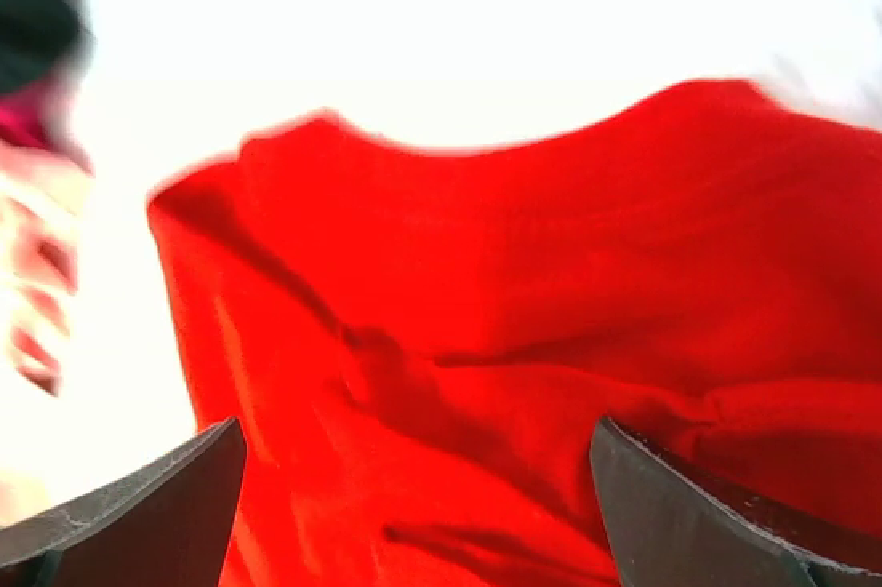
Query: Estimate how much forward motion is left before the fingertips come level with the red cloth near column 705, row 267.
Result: about 16 mm
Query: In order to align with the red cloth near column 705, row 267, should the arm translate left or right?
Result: right
